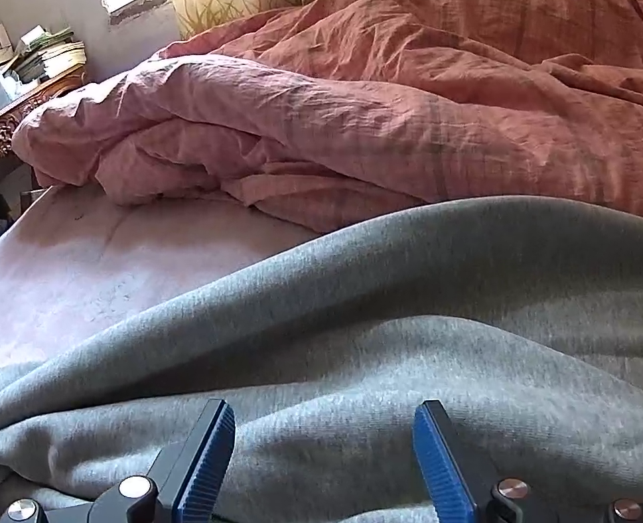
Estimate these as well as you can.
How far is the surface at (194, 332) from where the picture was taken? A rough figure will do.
In this image, the depth of the surface at (194, 332) is roughly 219 millimeters.
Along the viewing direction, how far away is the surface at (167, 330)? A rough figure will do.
The camera sees the surface at (167, 330) at a depth of 217 millimeters.
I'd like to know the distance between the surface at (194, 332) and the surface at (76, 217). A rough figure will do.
A straight line from the surface at (194, 332) to the surface at (76, 217) would be 430 millimeters long.
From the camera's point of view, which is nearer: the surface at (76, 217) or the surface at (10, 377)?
Looking at the surface at (76, 217) and the surface at (10, 377), the camera sits closer to the surface at (10, 377).
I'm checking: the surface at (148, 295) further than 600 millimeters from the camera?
no
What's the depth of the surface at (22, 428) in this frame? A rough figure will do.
The surface at (22, 428) sits 180 millimeters from the camera.
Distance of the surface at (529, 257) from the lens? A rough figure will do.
The camera is separated from the surface at (529, 257) by 215 millimeters.
